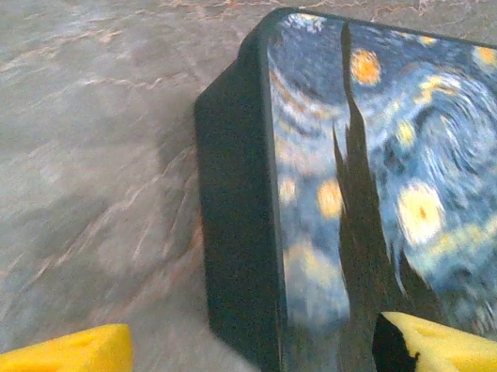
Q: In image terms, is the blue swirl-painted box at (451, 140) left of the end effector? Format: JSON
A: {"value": false}
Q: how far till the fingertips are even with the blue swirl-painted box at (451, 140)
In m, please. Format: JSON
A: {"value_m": 0.068}
